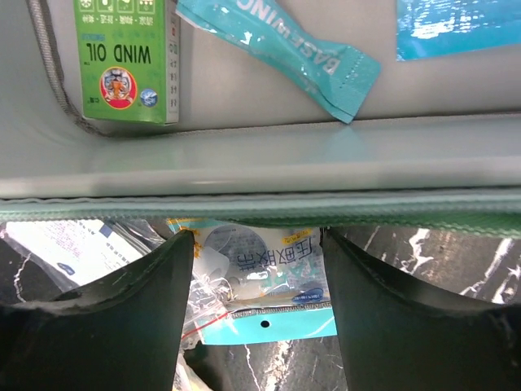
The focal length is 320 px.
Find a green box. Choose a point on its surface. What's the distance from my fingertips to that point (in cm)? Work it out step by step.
Where the fingertips would meet: pixel (259, 240), depth ≈ 14.9 cm
Green box: pixel (127, 37), depth ≈ 11.3 cm
Forward = object depth − fingertip depth = 11.3 − 14.9 = -3.6 cm
Right of the fingertips ≈ -4.7 cm
Down from the fingertips ≈ -7.7 cm
Straight-line distance = √(forward² + right² + down²) = √((-3.6)² + (-4.7)² + (-7.7)²) = 9.7 cm
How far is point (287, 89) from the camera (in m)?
0.125
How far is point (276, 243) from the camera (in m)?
0.148
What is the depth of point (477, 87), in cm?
11.6
